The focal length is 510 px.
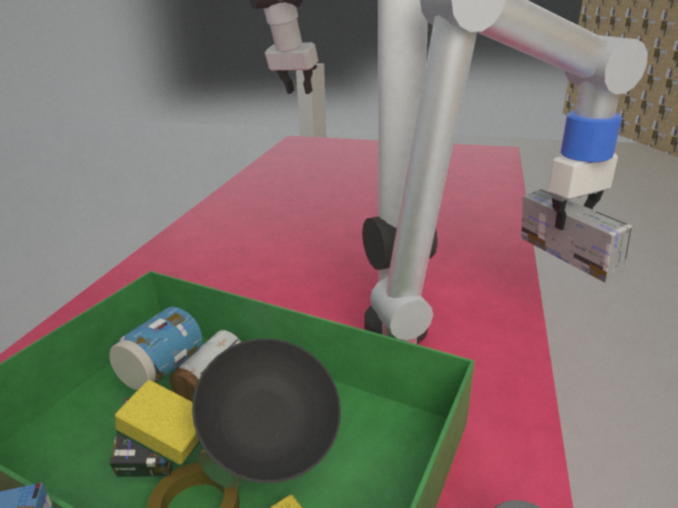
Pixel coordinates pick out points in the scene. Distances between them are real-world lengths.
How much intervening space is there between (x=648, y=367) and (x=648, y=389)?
12.8 cm

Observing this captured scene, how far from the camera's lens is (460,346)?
2.993ft

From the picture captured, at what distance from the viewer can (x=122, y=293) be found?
88.5 cm

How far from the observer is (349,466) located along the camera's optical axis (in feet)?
2.26

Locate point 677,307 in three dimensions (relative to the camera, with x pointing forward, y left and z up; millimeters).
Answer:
(2182, -1455, -231)

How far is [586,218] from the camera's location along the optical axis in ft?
2.57

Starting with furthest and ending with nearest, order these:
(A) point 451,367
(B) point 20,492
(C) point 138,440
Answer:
1. (A) point 451,367
2. (C) point 138,440
3. (B) point 20,492

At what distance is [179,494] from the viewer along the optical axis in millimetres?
656

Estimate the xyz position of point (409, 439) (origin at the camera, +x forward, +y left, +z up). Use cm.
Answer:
(72.6, -10.1, -26.6)

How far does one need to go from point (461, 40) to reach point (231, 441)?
1.803 ft

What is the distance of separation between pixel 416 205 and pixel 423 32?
9.58 inches

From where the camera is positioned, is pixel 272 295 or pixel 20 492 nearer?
pixel 20 492

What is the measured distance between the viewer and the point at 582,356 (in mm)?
1919

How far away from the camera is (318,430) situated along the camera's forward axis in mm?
630

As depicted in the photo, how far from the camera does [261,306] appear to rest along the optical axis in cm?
83.8

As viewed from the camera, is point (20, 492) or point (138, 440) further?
point (138, 440)

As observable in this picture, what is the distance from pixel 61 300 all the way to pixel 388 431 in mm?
2111

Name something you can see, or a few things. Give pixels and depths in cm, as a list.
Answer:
- sponge (159, 422): 61.5 cm
- box (579, 237): 79.5 cm
- bowl (266, 411): 64.6 cm
- jar (156, 347): 72.6 cm
